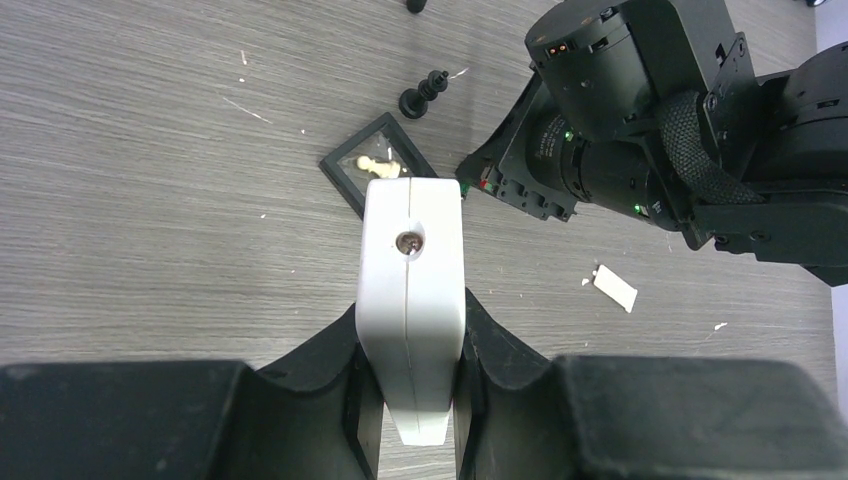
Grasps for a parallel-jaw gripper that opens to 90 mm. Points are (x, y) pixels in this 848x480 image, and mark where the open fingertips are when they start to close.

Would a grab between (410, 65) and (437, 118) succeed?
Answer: Yes

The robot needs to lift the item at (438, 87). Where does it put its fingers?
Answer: [[401, 67], [451, 113]]

